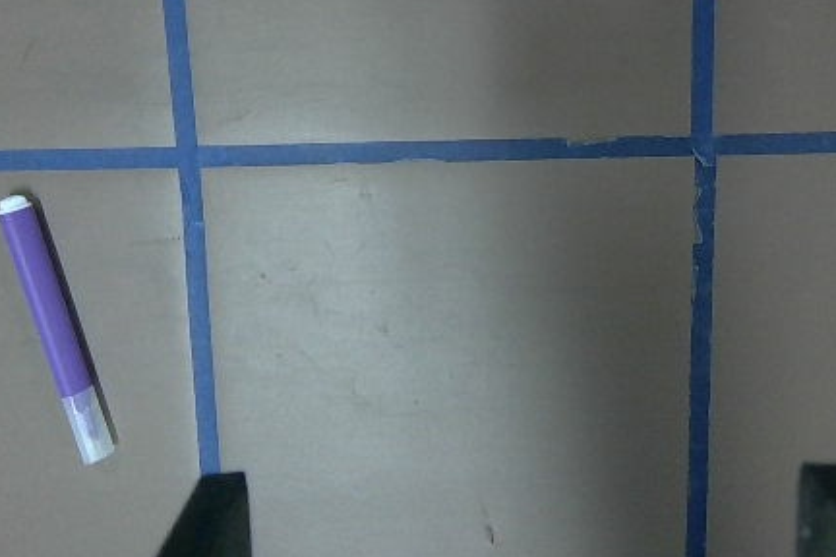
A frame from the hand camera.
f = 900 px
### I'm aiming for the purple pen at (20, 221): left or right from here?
left

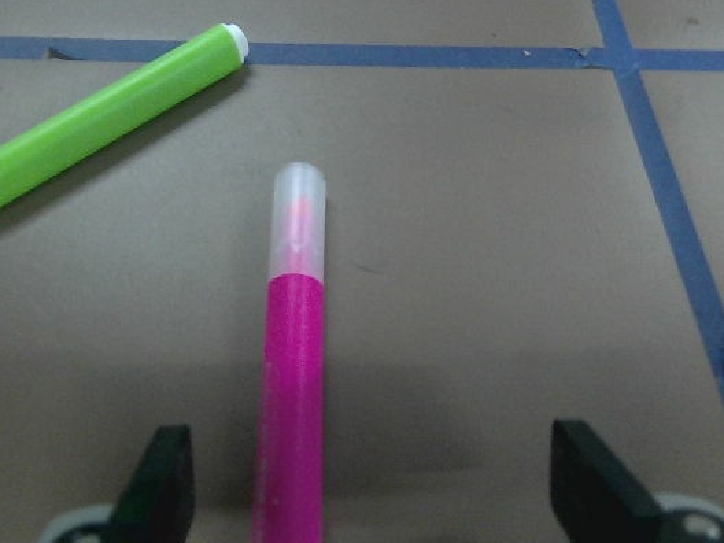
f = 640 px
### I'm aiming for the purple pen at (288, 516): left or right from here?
left

